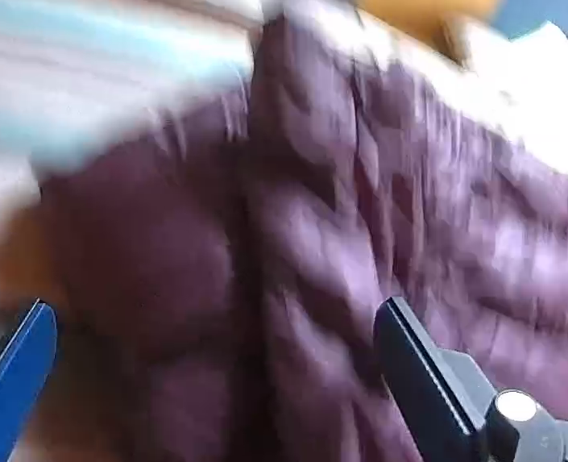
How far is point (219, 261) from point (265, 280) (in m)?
0.016

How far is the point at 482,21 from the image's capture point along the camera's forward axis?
3.878 ft

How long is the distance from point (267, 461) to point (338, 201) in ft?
0.279

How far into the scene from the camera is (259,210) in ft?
0.500

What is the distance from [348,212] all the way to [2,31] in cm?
23.4

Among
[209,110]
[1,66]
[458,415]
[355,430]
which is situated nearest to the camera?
[458,415]

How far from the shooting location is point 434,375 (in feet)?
0.297

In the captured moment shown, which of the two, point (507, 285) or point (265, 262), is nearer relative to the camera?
point (265, 262)

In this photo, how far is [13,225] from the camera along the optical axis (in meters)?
0.185

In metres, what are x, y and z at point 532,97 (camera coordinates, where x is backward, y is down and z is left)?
(-0.873, -0.249, -0.505)

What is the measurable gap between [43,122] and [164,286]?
13.7cm

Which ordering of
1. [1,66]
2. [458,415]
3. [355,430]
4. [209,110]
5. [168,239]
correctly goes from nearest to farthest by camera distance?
[458,415], [355,430], [168,239], [209,110], [1,66]

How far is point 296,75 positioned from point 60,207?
9.9 cm

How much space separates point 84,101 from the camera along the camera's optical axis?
24.7cm

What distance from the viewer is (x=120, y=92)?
26.5 centimetres

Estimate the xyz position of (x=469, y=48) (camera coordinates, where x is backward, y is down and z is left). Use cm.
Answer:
(-102.7, -40.1, -43.7)

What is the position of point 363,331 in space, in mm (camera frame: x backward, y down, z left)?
(-142, 30, -24)

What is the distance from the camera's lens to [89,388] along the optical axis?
0.533 ft

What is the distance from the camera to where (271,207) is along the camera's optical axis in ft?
0.501

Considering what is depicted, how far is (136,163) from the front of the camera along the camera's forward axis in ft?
0.554

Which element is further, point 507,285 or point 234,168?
point 507,285

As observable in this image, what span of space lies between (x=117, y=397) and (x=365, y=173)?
0.396 ft

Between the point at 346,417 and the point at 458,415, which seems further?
the point at 346,417
